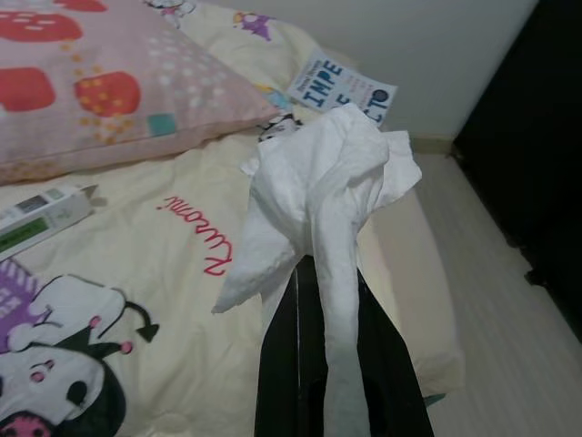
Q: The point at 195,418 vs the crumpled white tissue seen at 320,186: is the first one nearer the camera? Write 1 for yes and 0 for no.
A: 0
